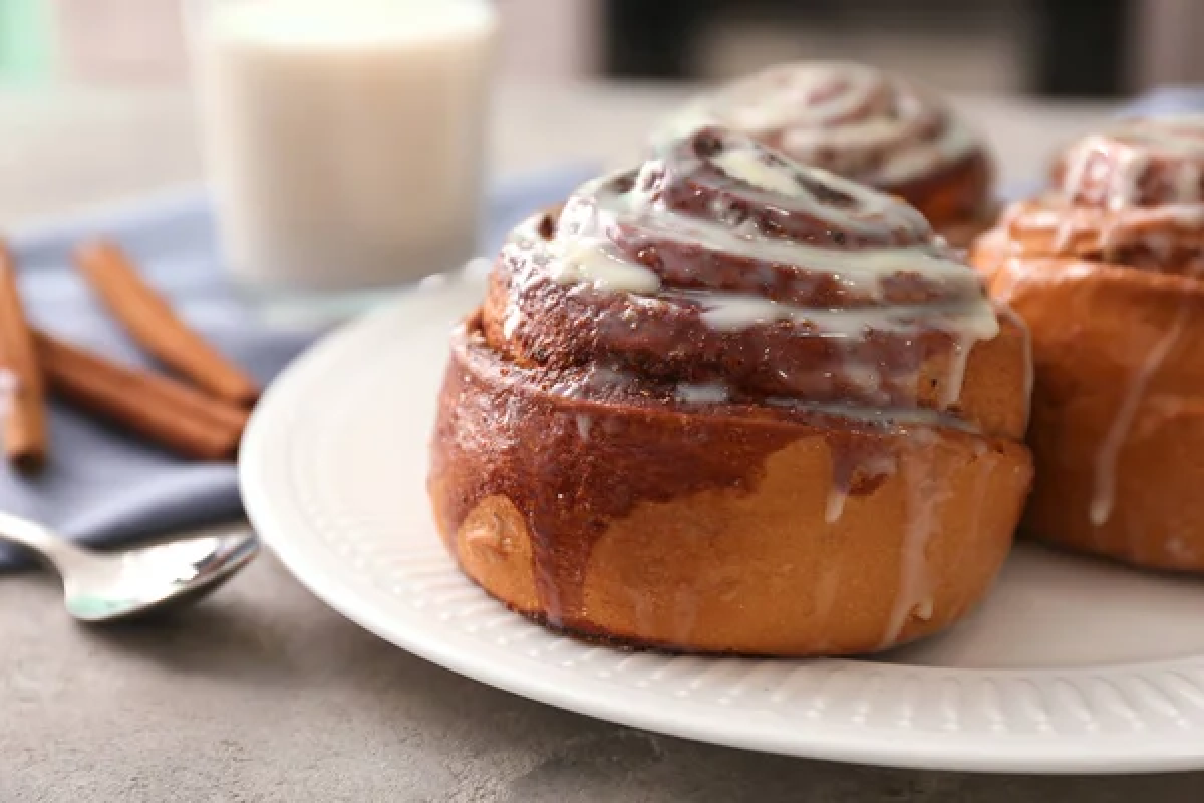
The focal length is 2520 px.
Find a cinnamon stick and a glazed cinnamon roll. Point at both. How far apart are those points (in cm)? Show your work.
Cinnamon stick: at (143, 402), depth ~ 54.1 cm
Glazed cinnamon roll: at (731, 414), depth ~ 40.1 cm
Difference in the image plane ~ 11.9 cm
Depth difference = 54.1 - 40.1 = 14.0 cm
Total distance = sqrt(difference in the image plane**2 + depth difference**2) = sqrt(11.9**2 + 14.0**2) = 18.4 cm
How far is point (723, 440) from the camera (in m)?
0.40
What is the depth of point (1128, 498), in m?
0.45
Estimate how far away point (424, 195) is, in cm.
63.9
